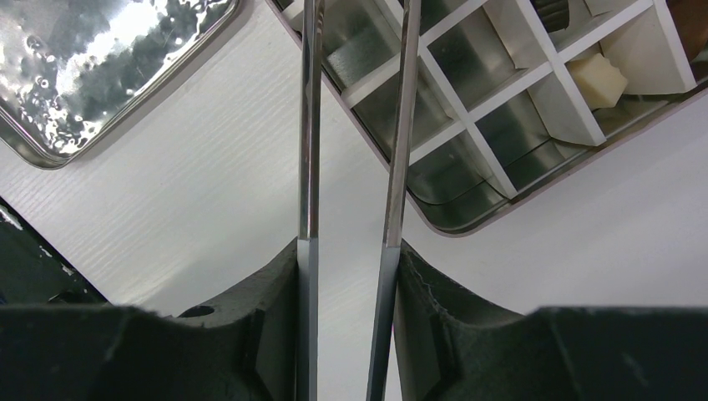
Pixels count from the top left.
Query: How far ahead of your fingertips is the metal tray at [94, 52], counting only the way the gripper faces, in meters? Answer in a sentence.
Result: Along the gripper's pointing direction, the metal tray at [94, 52] lies ahead of the fingertips by 0.125 meters.
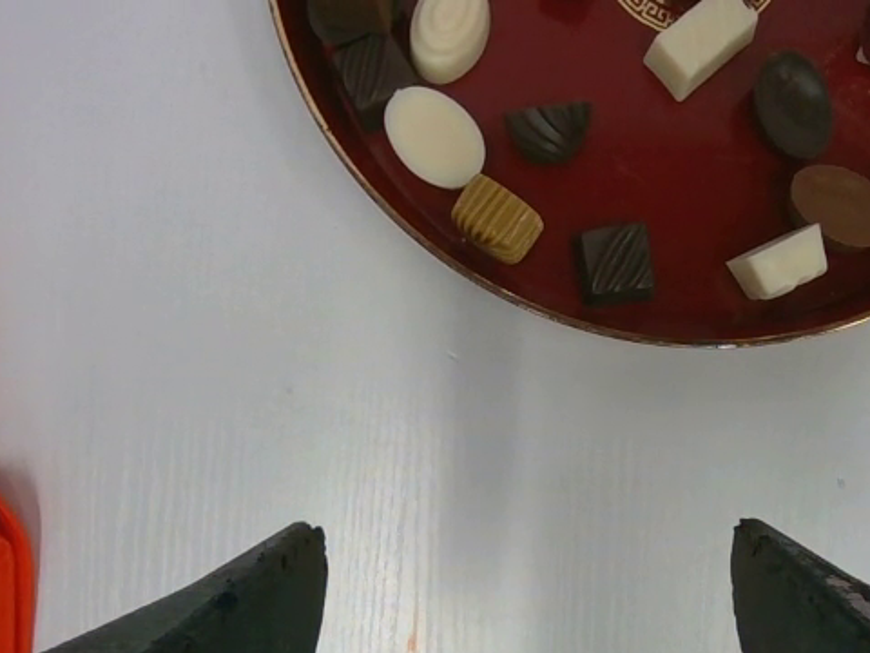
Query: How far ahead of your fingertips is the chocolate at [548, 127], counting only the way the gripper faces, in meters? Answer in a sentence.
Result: Along the gripper's pointing direction, the chocolate at [548, 127] lies ahead of the fingertips by 0.168 meters.
